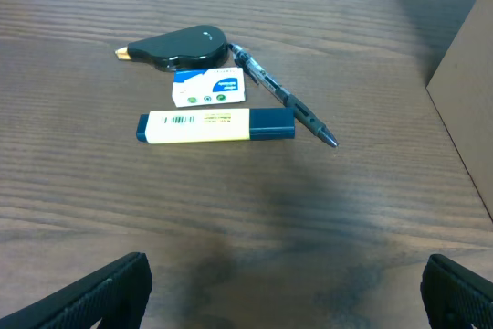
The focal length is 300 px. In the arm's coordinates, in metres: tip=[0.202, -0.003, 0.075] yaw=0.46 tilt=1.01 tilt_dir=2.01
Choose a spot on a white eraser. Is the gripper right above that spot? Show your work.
White eraser: pixel (204, 87)
Going straight down, the gripper lands at: (277, 304)
Offset right in the picture ≈ -0.061 m
Offset up in the picture ≈ 0.153 m
Picture right, in the arm's axes = (cos(yaw), sin(yaw)) = (cos(0.46), sin(0.46)) = (0.896, 0.444)
Picture up, in the arm's axes = (-sin(yaw), cos(yaw)) = (-0.444, 0.896)
Move = offset right * picture right + offset up * picture up = -0.061 * (0.896, 0.444) + 0.153 * (-0.444, 0.896) = (-0.123, 0.110) m
Target = tip + move = (0.202, -0.003) + (-0.123, 0.110) = (0.079, 0.107) m
Distance to move = sqrt((-0.123)^2 + 0.110^2) = 0.165 m
Lined up (within 0.02 m)? 0.165 >= 0.02, so no
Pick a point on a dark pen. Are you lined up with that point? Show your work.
Dark pen: pixel (244, 60)
Going straight down, the gripper lands at: (277, 304)
Offset right in the picture ≈ -0.033 m
Offset up in the picture ≈ 0.194 m
Picture right, in the arm's axes = (cos(yaw), sin(yaw)) = (cos(0.46), sin(0.46)) = (0.896, 0.444)
Picture up, in the arm's axes = (-sin(yaw), cos(yaw)) = (-0.444, 0.896)
Move = offset right * picture right + offset up * picture up = -0.033 * (0.896, 0.444) + 0.194 * (-0.444, 0.896) = (-0.116, 0.159) m
Target = tip + move = (0.202, -0.003) + (-0.116, 0.159) = (0.086, 0.156) m
Distance to move = sqrt((-0.116)^2 + 0.159^2) = 0.197 m
Lined up (within 0.02 m)? 0.197 >= 0.02, so no
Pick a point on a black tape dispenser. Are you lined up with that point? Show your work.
Black tape dispenser: pixel (189, 48)
Going straight down, the gripper lands at: (277, 304)
Offset right in the picture ≈ -0.080 m
Offset up in the picture ≈ 0.196 m
Picture right, in the arm's axes = (cos(yaw), sin(yaw)) = (cos(0.46), sin(0.46)) = (0.896, 0.444)
Picture up, in the arm's axes = (-sin(yaw), cos(yaw)) = (-0.444, 0.896)
Move = offset right * picture right + offset up * picture up = -0.080 * (0.896, 0.444) + 0.196 * (-0.444, 0.896) = (-0.159, 0.140) m
Target = tip + move = (0.202, -0.003) + (-0.159, 0.140) = (0.043, 0.137) m
Distance to move = sqrt((-0.159)^2 + 0.140^2) = 0.212 m
Lined up (within 0.02 m)? 0.212 >= 0.02, so no
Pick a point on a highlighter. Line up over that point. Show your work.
Highlighter: pixel (189, 126)
Going straight down, the gripper lands at: (277, 304)
Offset right in the picture ≈ -0.067 m
Offset up in the picture ≈ 0.116 m
Picture right, in the arm's axes = (cos(yaw), sin(yaw)) = (cos(0.46), sin(0.46)) = (0.896, 0.444)
Picture up, in the arm's axes = (-sin(yaw), cos(yaw)) = (-0.444, 0.896)
Move = offset right * picture right + offset up * picture up = -0.067 * (0.896, 0.444) + 0.116 * (-0.444, 0.896) = (-0.112, 0.074) m
Target = tip + move = (0.202, -0.003) + (-0.112, 0.074) = (0.090, 0.071) m
Distance to move = sqrt((-0.112)^2 + 0.074^2) = 0.134 m
Lined up before moving (within 0.02 m)? 0.134 >= 0.02, so no
